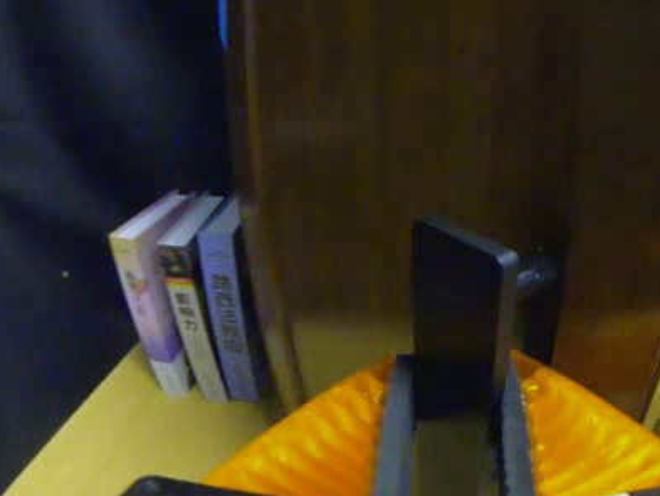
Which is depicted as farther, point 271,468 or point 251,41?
point 251,41

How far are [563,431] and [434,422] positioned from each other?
4.6 centimetres

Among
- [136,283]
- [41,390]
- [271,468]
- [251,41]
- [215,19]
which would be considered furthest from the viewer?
[41,390]

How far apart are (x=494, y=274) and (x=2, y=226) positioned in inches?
33.89

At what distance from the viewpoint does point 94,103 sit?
695mm

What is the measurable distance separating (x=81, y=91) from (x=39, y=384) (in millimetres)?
607

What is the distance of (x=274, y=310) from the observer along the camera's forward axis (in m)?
0.338

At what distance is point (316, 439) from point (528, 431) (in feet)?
0.144

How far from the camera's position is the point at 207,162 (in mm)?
721

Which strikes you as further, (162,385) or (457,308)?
(162,385)

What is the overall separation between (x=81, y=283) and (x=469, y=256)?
835 mm

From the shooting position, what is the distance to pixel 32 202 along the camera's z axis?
2.465 ft

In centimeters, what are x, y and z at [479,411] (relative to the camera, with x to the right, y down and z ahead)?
(3.3, 4.7, 12.3)

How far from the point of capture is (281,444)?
0.107 metres

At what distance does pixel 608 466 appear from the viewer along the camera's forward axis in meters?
0.084

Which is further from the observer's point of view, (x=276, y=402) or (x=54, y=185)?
(x=54, y=185)

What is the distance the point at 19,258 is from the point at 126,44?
430mm

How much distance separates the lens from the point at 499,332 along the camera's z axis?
0.361 ft

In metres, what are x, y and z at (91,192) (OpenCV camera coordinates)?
(-0.363, -0.072, 0.757)

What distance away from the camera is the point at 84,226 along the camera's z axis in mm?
777

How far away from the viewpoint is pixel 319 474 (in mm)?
96

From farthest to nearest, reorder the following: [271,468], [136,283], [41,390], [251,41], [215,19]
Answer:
[41,390] > [215,19] > [136,283] > [251,41] > [271,468]

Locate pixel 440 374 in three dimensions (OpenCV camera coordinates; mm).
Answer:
(26, 37, 133)
